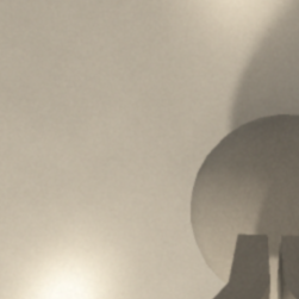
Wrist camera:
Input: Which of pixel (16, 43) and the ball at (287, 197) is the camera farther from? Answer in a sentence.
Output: Pixel (16, 43), it's more distant.
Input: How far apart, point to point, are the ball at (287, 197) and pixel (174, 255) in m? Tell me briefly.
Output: Approximately 0.094 m.
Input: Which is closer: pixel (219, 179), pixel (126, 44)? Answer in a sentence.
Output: Pixel (219, 179) sits closer.
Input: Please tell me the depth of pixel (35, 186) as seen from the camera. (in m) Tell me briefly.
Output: Looks like 0.234 m.
